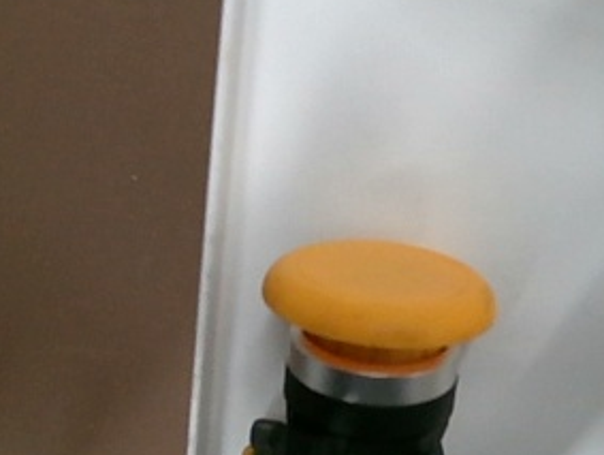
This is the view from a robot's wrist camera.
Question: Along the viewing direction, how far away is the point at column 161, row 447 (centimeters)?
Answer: 41.9 centimeters

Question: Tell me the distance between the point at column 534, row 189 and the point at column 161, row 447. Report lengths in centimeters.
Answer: 30.5 centimeters

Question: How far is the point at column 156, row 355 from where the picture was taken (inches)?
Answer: 16.1 inches

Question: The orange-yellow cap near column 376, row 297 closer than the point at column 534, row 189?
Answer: yes

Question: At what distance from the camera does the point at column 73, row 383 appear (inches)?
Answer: 16.5 inches

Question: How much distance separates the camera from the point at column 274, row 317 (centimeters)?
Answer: 17.3 centimeters

